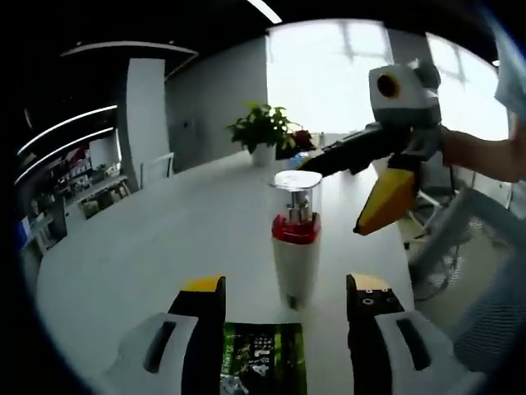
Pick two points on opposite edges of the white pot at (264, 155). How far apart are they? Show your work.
Actual span ≈ 12.6 cm
Opposite edges: (251, 155), (274, 155)
Span in pixels = 274 - 251 = 23 px
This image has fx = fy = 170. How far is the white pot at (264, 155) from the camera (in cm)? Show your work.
Depth = focal length · actual span / span in pixels = 170 · 12.6 / 23 = 93.1 cm
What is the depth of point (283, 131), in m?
0.89
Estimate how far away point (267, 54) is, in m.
1.76
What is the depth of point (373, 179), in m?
0.63
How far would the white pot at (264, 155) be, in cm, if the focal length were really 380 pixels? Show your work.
Depth = focal length · actual span / span in pixels = 380 · 12.6 / 23 = 208.2 cm
